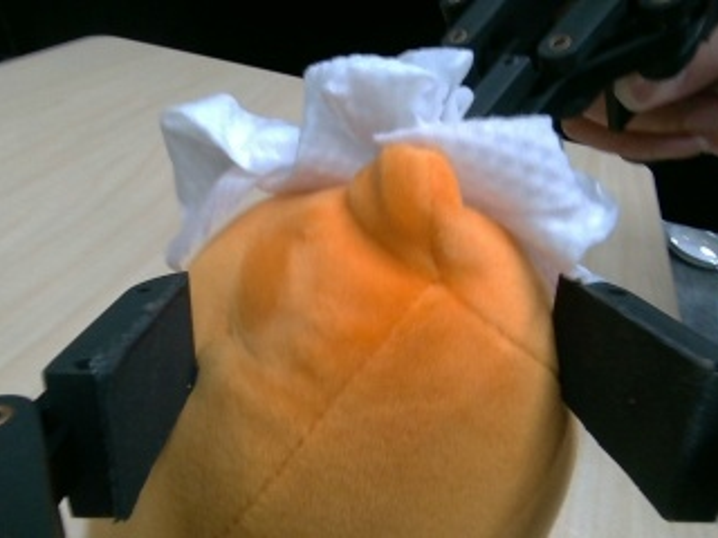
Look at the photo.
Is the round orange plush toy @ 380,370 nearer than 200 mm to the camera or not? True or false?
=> true
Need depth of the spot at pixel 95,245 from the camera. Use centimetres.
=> 26.8 cm
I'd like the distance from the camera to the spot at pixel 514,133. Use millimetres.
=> 103 mm
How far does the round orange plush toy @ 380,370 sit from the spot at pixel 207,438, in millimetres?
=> 33 mm
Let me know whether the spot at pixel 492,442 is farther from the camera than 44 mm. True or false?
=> true
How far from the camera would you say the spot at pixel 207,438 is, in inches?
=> 3.3 in
